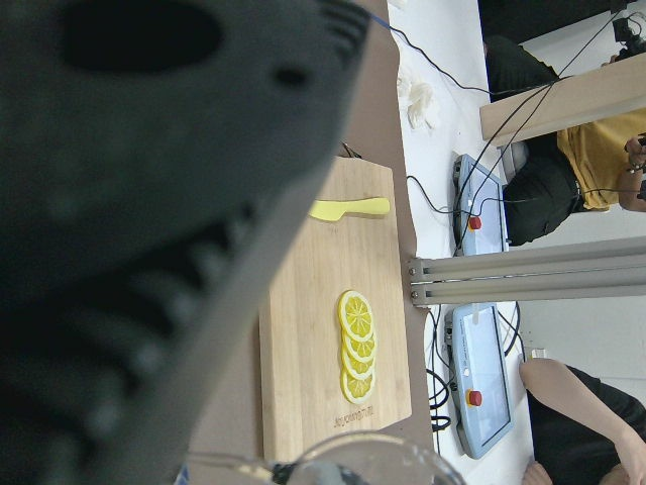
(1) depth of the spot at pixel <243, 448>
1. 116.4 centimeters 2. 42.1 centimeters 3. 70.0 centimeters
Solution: 2
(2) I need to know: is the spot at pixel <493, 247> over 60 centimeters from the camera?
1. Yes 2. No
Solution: 1
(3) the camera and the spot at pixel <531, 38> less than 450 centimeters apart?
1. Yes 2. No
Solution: 1
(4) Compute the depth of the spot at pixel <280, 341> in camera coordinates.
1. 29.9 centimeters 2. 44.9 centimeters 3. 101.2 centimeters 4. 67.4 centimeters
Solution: 2
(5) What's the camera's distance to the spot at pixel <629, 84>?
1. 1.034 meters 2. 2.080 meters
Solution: 1
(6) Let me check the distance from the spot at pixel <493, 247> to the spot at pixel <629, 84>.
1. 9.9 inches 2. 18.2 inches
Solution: 2
